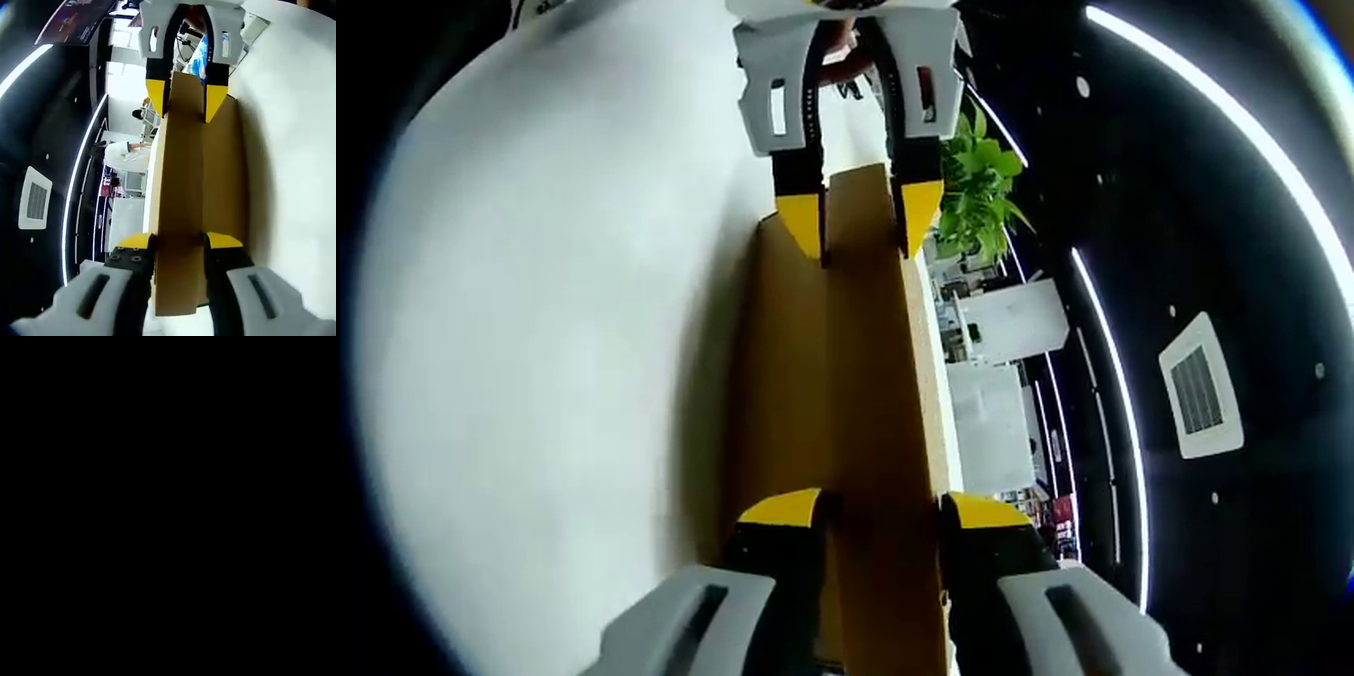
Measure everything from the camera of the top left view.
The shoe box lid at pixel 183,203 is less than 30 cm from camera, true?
yes
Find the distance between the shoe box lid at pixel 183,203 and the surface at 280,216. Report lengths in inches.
About 4 in apart.
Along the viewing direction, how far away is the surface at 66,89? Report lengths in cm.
The surface at 66,89 sits about 234 cm away.
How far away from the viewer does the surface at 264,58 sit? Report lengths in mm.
It's about 141 mm away.
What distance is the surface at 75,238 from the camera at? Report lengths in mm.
About 3762 mm.
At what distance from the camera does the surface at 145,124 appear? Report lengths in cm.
Its depth is about 396 cm.
